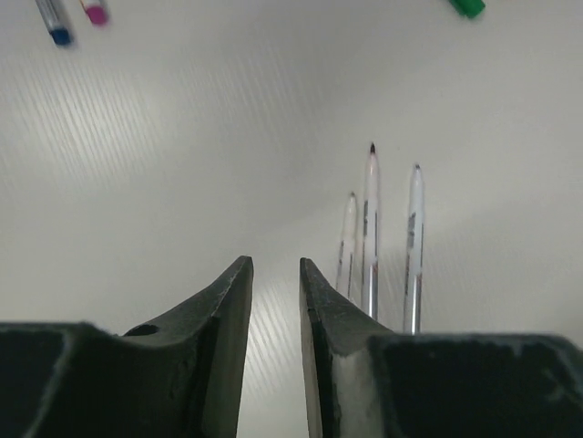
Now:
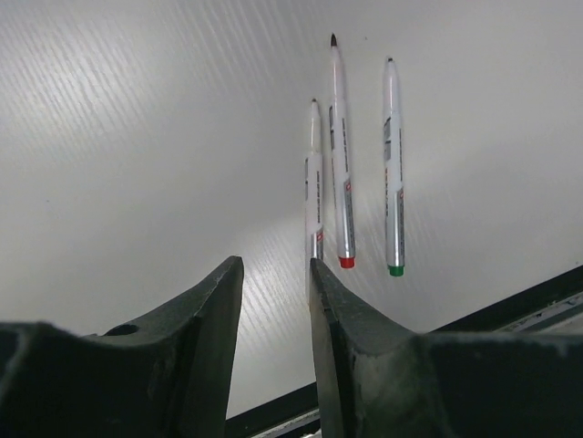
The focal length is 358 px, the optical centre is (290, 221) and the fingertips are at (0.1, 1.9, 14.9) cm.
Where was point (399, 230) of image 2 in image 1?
[416, 309]
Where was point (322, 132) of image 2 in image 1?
[357, 221]
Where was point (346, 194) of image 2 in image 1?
[373, 275]
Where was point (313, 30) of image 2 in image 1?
[355, 136]
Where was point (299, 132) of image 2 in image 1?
[337, 219]
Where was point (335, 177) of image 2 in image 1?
[365, 259]
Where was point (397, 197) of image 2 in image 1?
[416, 280]
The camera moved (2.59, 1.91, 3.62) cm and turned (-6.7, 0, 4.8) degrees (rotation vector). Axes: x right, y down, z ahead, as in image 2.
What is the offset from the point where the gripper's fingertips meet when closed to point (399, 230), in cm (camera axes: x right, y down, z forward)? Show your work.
Match in image 1: (416, 309)
Lens distortion: small
Corrected for the turn = (416, 309) rotated by (6.7, 0, -4.8) degrees = (419, 255)
Parallax in y = 255 - 230 = 25 px
Pixels from centre = 255 - 221 = 34 px
Depth = (focal length · move down - pixels from centre · move ahead) / parallax = (358 · 1.91 - 34 · 3.62) / 25 = (683.78 - 123.08) / 25 = 560.7 / 25 = 22.4 cm
Right of the camera = (x - centre x) · depth / focal length = (399 - 290) · 22.4 / 358 = 6.8 cm
Down from the camera = (y - centre y) · depth / focal length = (230 - 221) · 22.4 / 358 = 0.6 cm
From the fingertips = (right, down, depth) - fingertips = (6.8, 0.6, 22.4) - (0.1, 1.9, 14.9) = (6.7, -1.3, 7.5) cm
Between the fingers? no
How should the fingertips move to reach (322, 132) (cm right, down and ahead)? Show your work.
Match in image 1: (357, 221)
Lens distortion: small
Corrected for the turn = (357, 221) rotated by (6.7, 0, -4.8) degrees = (356, 173)
Parallax in y = 173 - 132 = 41 px
Pixels from centre = 173 - 221 = -48 px
Depth = (focal length · move down - pixels from centre · move ahead) / parallax = (358 · 1.91 - (-48) · 3.62) / 41 = (683.78 - (-173.76)) / 41 = 857.54 / 41 = 20.9 cm
Right of the camera = (x - centre x) · depth / focal length = (322 - 290) · 20.9 / 358 = 1.9 cm
Down from the camera = (y - centre y) · depth / focal length = (132 - 221) · 20.9 / 358 = -5.2 cm
From the fingertips = (right, down, depth) - fingertips = (1.9, -5.2, 20.9) - (0.1, 1.9, 14.9) = (1.8, -7.1, 6.0) cm
Between the fingers? no
